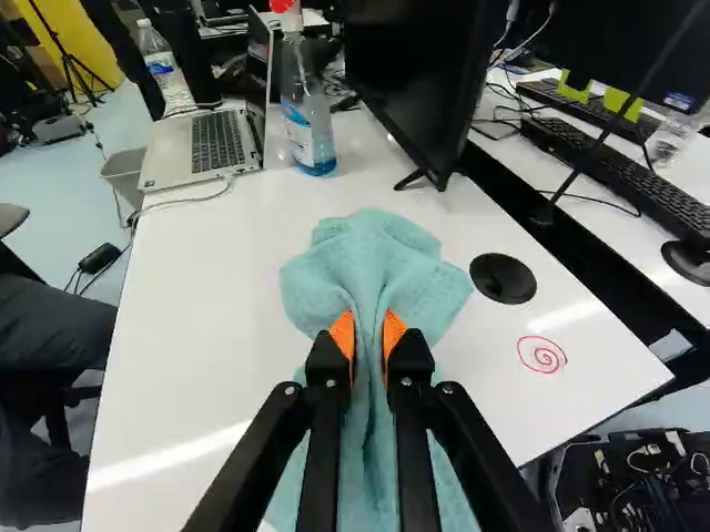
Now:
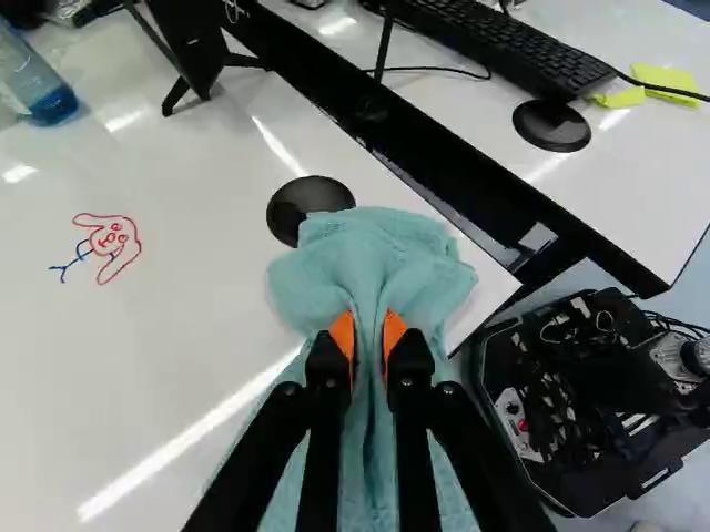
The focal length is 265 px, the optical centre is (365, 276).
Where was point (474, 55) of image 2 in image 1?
[626, 196]
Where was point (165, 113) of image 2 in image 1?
[395, 189]
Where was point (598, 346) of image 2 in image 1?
[693, 490]
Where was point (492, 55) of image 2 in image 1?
[641, 200]
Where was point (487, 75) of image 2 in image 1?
[637, 213]
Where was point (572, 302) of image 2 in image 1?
[667, 434]
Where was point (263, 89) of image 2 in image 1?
[461, 187]
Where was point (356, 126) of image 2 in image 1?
[530, 228]
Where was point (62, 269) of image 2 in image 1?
hidden
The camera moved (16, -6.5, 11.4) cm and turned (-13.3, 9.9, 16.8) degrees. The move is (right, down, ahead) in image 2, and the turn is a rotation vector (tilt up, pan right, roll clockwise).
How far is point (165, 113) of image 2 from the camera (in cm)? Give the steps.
Same point in image 1: (395, 189)
Lens distortion: small
Without the rotation = (395, 189) rotated by (13.3, -9.9, -16.8) degrees = (311, 115)
Shift in x = 311 - 165 = 146 px
Pixels from centre = 311 - 365 = -54 px
Depth = (focal length · move right - pixels from centre · move ahead) / shift = (265 · 16 - (-54) · 11.4) / 146 = (4240 - (-615.6)) / 146 = 4855.6 / 146 = 33.3 cm
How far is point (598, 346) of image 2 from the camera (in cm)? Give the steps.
Same point in image 1: (693, 490)
Lens distortion: too large to triangulate
Estimated depth ≈ 75.1 cm
